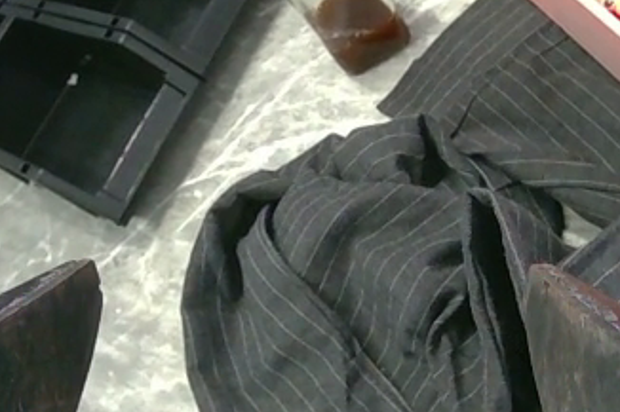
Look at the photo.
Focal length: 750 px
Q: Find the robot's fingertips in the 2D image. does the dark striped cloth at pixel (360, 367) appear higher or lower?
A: lower
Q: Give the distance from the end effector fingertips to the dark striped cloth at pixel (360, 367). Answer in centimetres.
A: 25.4 centimetres
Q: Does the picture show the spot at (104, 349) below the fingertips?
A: yes
